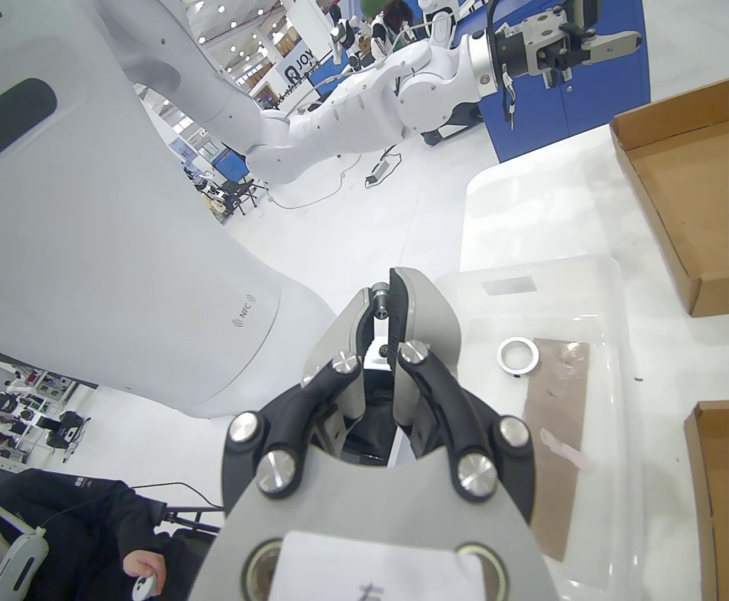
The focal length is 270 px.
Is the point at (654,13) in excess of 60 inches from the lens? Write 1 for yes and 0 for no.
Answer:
1
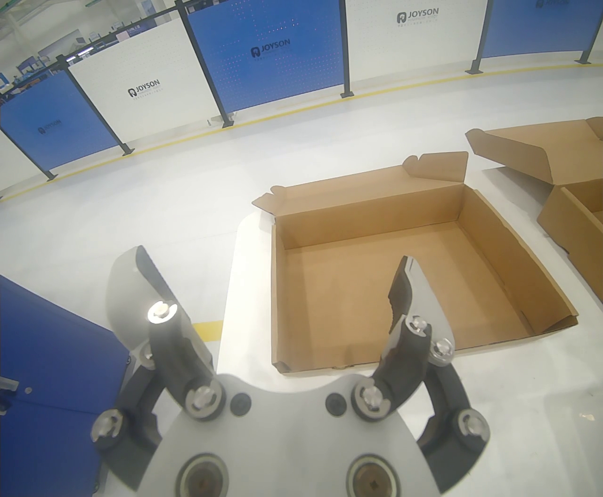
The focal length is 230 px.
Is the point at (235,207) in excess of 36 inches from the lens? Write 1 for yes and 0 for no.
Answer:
1
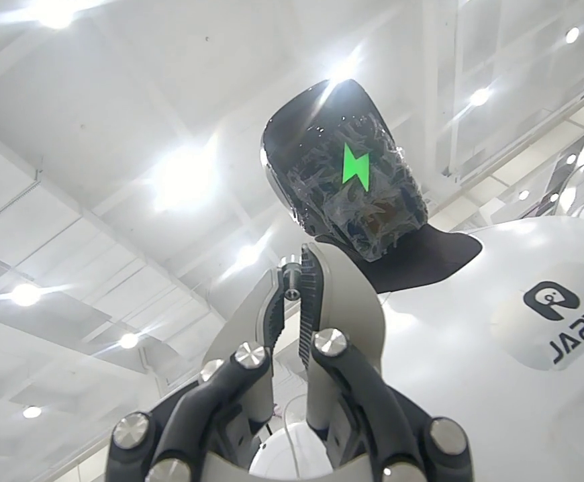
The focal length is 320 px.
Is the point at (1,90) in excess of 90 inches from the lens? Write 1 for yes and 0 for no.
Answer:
1
